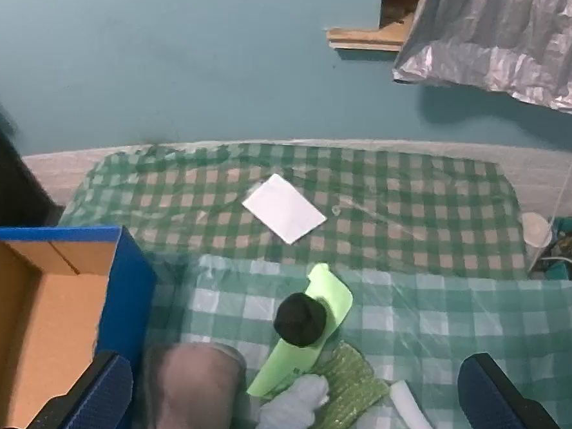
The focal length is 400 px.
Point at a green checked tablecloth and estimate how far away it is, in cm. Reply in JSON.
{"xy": [472, 331], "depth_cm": 41.9}
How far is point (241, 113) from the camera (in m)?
0.92
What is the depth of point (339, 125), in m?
0.93
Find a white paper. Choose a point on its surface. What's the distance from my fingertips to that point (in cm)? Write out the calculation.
Where the fingertips would meet: at (297, 355), depth ~ 12.9 cm
White paper: at (285, 209), depth ~ 91.8 cm
Forward = object depth - fingertip depth = 91.8 - 12.9 = 78.9 cm
Right of the fingertips ~ -2.2 cm
Down from the fingertips ~ -12.1 cm
Straight-line distance = sqrt(forward**2 + right**2 + down**2) = sqrt(78.9**2 + (-2.2)**2 + (-12.1)**2) = 79.9 cm
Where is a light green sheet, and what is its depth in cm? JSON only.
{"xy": [305, 344], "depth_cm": 39.1}
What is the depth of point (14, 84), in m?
0.81
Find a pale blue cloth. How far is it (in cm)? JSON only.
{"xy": [292, 415], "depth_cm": 33.9}
